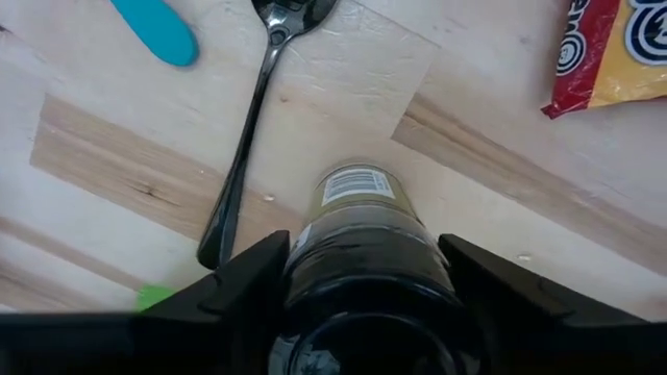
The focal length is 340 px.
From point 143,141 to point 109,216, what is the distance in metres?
0.045

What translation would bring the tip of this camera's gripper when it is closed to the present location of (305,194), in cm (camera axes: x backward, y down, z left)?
(-5.4, -1.6, 2.4)

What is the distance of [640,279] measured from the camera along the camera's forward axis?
0.169 meters

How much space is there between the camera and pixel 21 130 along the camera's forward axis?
0.526 ft

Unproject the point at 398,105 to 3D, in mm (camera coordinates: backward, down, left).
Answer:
(-150, -37, -29)

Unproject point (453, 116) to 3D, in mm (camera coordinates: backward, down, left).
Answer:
(-151, -33, -53)

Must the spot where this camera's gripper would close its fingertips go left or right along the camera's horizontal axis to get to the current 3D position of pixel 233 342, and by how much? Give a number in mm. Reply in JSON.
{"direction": "left", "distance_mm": 29}

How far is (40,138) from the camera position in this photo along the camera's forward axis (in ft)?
0.528

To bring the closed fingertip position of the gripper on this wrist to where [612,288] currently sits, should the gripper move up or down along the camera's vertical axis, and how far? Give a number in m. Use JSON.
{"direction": "down", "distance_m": 0.032}

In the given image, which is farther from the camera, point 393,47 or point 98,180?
point 98,180

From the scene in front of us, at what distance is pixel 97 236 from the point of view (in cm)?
17.4

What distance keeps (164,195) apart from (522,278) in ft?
0.514

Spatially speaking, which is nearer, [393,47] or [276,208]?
[393,47]

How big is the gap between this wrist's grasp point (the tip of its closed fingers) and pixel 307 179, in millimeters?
62

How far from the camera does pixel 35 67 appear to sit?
15.2cm

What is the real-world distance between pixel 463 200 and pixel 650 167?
3.34 inches

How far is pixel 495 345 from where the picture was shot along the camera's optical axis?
7.4 cm

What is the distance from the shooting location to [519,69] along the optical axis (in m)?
0.144

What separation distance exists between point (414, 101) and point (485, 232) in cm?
7.3

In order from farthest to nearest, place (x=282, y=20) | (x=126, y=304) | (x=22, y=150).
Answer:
(x=126, y=304)
(x=22, y=150)
(x=282, y=20)

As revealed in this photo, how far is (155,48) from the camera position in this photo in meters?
0.142

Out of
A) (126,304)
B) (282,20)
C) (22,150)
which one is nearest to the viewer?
(282,20)

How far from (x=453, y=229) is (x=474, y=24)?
0.092 metres

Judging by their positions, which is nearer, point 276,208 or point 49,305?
point 276,208

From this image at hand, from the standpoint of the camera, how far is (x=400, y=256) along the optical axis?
0.066 m

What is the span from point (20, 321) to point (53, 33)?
16.7 cm

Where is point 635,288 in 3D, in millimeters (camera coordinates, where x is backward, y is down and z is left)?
(-170, 50, -152)
